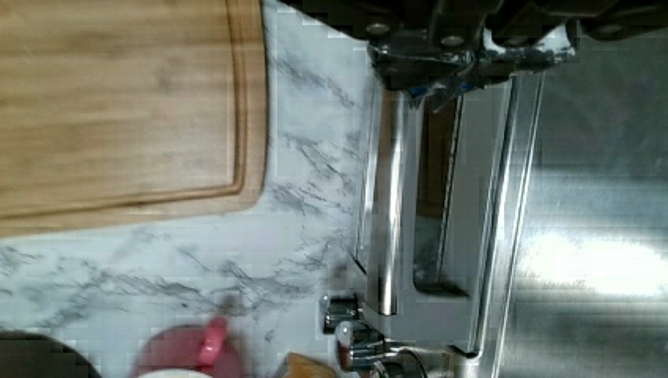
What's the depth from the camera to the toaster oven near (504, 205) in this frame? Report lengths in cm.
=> 24.0 centimeters
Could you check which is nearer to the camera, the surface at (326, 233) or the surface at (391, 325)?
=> the surface at (391, 325)
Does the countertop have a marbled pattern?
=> Yes, the countertop is pale with grey marbled veins.
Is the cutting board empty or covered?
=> The visible part of the cutting board is empty.
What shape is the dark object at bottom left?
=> The visible part has a rounded, curved edge.
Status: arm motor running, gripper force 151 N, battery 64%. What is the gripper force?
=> The gripper force is 151 N.
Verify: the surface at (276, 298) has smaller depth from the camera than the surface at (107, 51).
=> no
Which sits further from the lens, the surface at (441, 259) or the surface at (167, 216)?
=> the surface at (167, 216)
